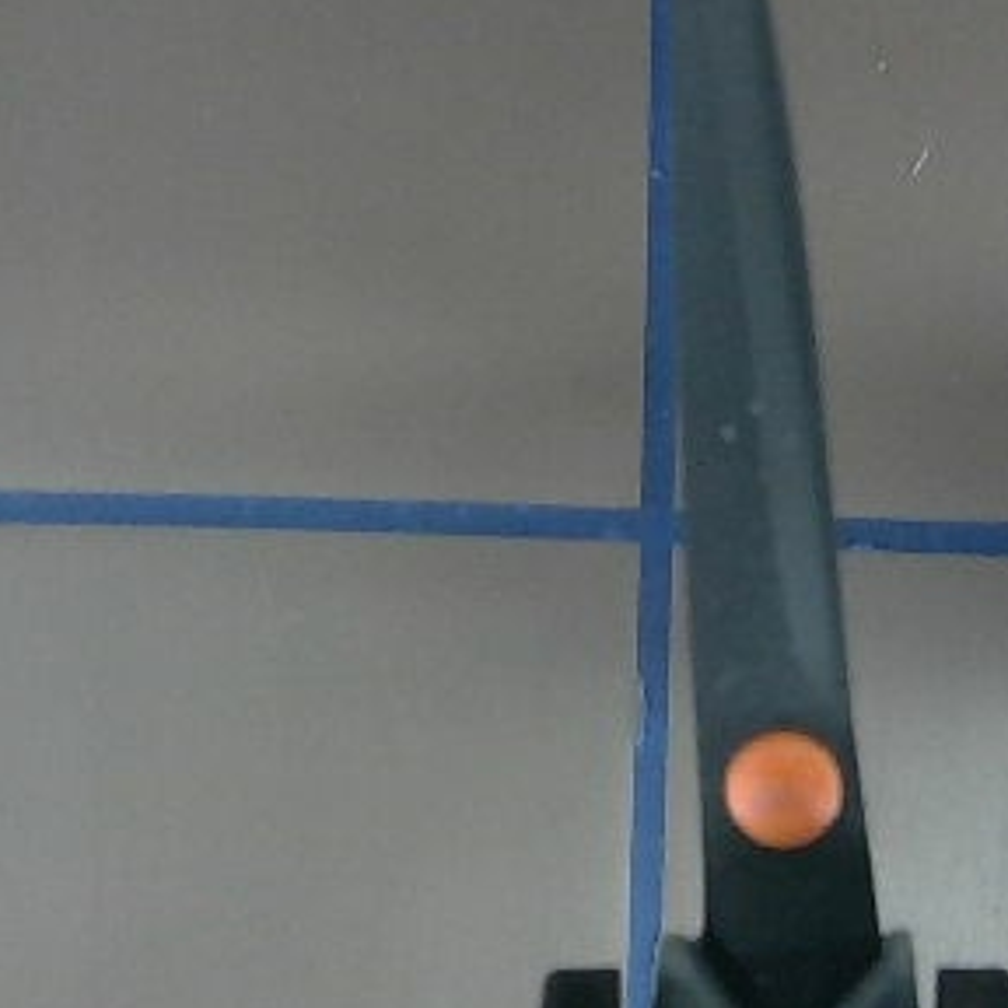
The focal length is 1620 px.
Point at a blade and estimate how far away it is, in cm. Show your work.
Pixel: (792, 929)
Opposite edges: (682, 415), (822, 408)
Size in pixels = √((822 − 682)² + (415 − 408)²) = 140 px
Physical size ≈ 1.3 cm
Depth = focal length × physical size / size in pixels = 1620 × 1.3 / 140 = 15.0 cm
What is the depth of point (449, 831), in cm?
48.8
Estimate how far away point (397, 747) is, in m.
0.49
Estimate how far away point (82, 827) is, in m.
0.50
